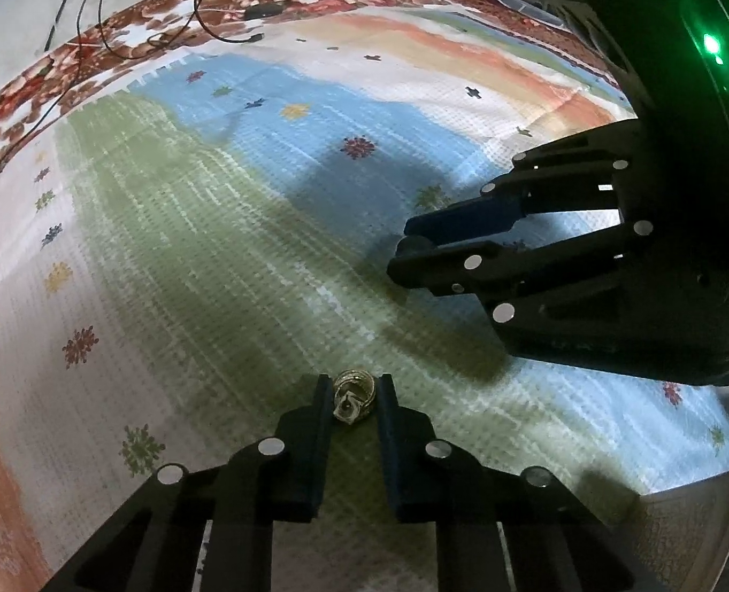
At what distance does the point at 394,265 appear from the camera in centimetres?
13.9

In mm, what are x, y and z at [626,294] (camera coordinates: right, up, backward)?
(68, 1, -65)

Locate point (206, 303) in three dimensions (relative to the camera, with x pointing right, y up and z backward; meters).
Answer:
(-0.067, -0.003, -0.129)

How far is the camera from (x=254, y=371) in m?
0.117

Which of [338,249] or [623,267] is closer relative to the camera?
[623,267]

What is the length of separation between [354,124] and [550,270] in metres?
0.165

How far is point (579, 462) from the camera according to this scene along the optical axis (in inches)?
3.97

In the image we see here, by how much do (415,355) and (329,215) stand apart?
8.0 cm

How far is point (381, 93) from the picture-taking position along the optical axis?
22.5 cm

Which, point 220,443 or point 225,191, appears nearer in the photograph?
point 220,443

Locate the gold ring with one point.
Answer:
(353, 395)

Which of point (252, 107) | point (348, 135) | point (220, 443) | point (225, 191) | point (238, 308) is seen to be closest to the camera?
point (220, 443)

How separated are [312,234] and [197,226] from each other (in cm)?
6.2

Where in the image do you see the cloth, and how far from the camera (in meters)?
(221,255), 0.142 meters

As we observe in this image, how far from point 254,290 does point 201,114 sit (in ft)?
0.602

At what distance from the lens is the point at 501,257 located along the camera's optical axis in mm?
105

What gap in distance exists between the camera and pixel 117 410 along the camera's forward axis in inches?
3.95

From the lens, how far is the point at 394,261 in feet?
0.456

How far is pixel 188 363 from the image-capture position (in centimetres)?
11.5
